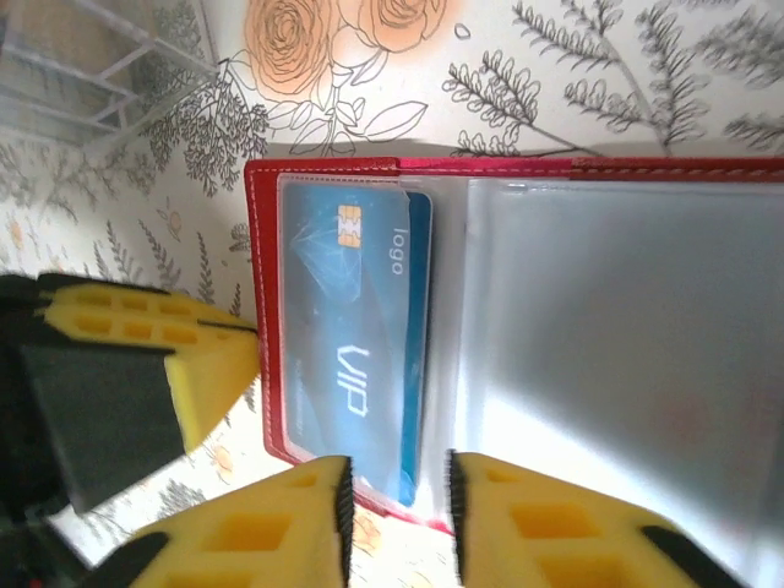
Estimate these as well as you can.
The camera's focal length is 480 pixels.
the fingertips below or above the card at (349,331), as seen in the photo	Below
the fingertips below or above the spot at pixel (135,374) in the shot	Below
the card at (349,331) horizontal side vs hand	Left
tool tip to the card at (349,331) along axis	4.9 cm
